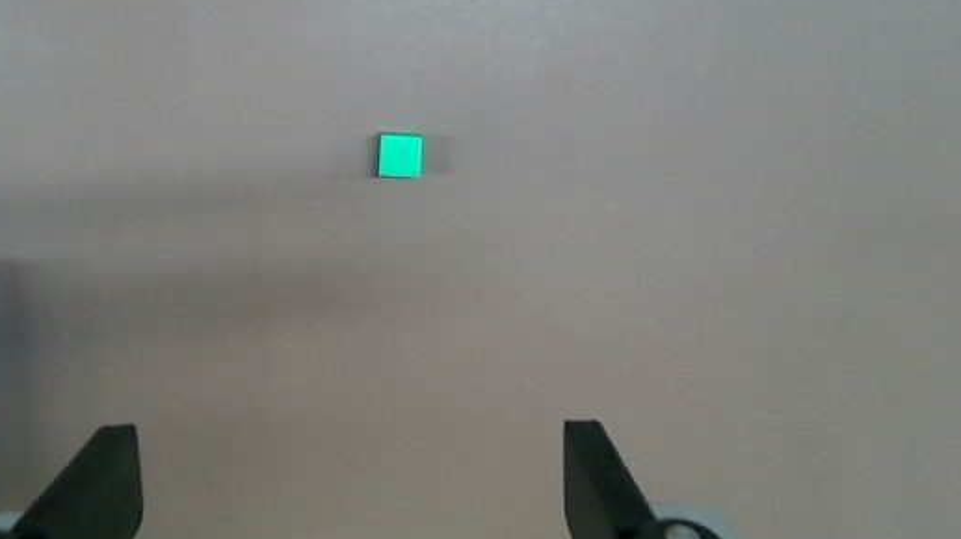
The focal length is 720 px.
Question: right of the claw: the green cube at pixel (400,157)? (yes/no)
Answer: yes

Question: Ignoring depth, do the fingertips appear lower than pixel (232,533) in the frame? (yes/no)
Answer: no

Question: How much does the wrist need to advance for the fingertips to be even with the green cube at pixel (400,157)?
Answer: 449 mm

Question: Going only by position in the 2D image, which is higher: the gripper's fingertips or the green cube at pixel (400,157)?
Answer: the green cube at pixel (400,157)

